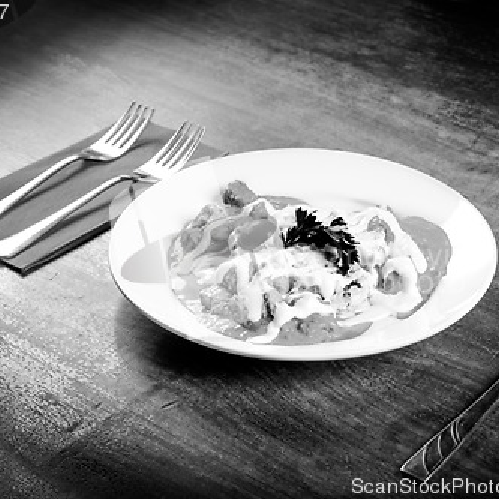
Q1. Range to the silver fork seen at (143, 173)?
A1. about 1161mm

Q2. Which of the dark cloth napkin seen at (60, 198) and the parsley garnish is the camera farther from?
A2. the dark cloth napkin

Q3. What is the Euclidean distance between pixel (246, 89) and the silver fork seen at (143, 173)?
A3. about 203mm

